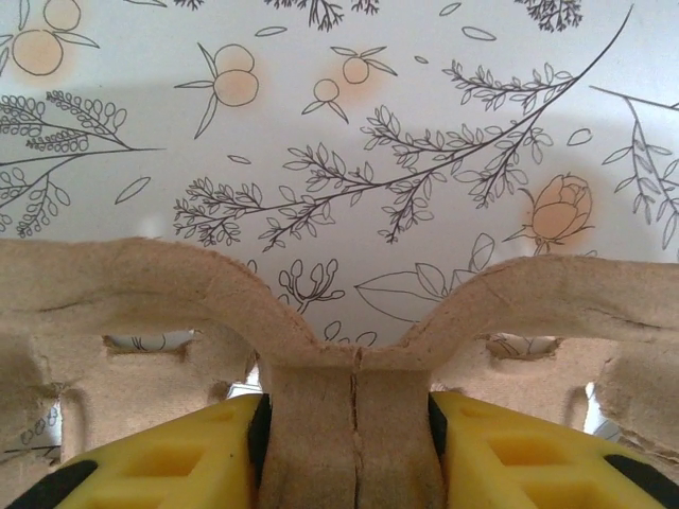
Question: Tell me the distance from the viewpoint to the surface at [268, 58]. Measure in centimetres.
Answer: Around 10 centimetres.

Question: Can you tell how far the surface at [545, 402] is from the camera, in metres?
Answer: I'd say 0.10 metres.

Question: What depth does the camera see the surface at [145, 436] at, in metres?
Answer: Around 0.07 metres.

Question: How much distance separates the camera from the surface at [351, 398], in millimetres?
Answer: 69 millimetres, roughly.

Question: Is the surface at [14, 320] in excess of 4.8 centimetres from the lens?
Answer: yes

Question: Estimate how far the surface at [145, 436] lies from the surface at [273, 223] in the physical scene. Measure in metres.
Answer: About 0.06 metres apart.

